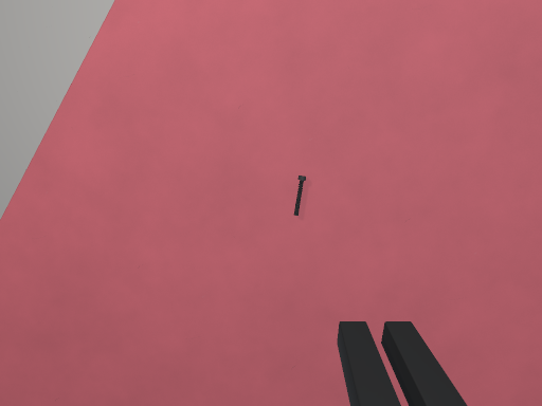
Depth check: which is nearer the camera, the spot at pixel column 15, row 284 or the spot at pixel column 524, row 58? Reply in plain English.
The nearer one is the spot at pixel column 524, row 58.
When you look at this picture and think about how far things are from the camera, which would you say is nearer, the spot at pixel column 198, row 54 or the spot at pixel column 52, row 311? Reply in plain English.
Pretty sure it's the spot at pixel column 198, row 54.
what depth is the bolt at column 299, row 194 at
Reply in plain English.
It's about 10 in away.
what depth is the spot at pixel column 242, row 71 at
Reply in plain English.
That's 10 in.
